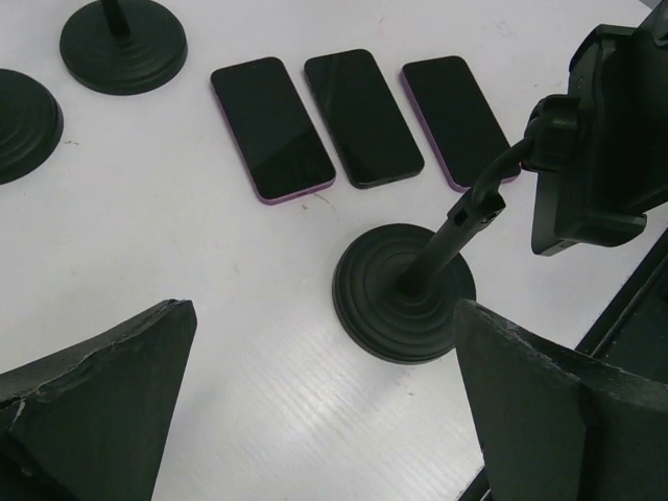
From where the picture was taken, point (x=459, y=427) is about 0.326m away.
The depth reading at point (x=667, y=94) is 0.141m.
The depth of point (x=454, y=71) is 0.455m.
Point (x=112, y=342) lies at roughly 0.100m from the camera.
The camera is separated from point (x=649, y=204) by 0.148m.
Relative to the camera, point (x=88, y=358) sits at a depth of 0.090m.
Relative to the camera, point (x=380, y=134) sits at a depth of 0.415m.
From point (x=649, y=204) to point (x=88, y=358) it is 0.168m.
